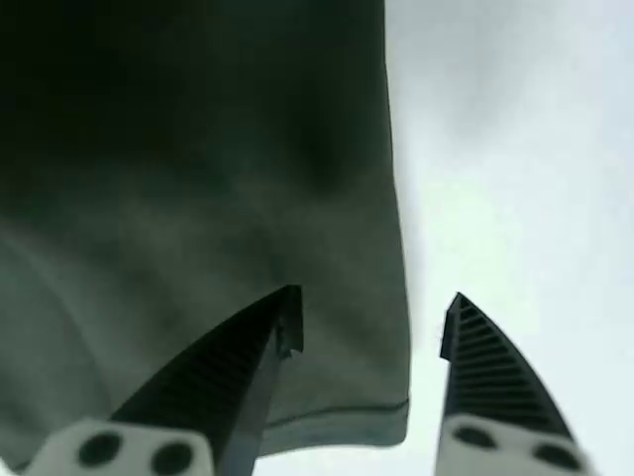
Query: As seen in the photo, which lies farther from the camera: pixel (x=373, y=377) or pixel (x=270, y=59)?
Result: pixel (x=373, y=377)
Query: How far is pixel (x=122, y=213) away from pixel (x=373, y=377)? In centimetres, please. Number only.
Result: 12
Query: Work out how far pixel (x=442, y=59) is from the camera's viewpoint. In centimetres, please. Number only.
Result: 15
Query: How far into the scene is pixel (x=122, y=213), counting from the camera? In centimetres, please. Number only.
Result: 14
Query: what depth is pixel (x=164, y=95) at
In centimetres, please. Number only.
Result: 13
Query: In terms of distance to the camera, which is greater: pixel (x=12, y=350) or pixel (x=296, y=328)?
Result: pixel (x=12, y=350)
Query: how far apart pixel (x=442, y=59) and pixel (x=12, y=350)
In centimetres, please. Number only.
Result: 18
